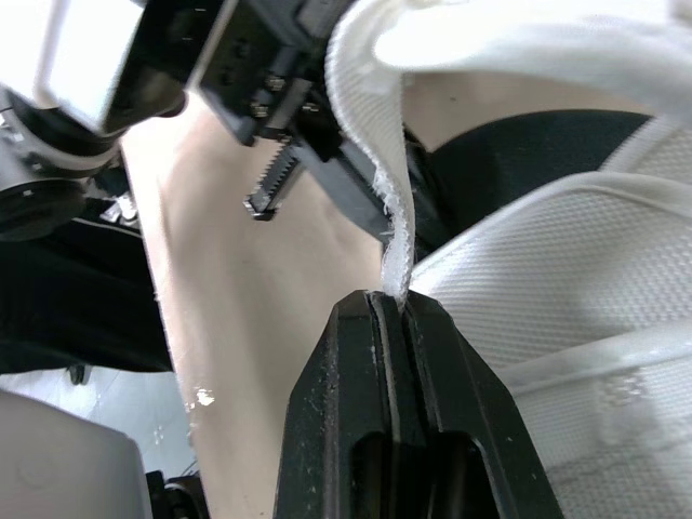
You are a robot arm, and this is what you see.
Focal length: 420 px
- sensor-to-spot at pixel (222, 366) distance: 0.242 m.
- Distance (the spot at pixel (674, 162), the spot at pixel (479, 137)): 0.056 m.
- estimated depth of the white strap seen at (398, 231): 0.101 m.
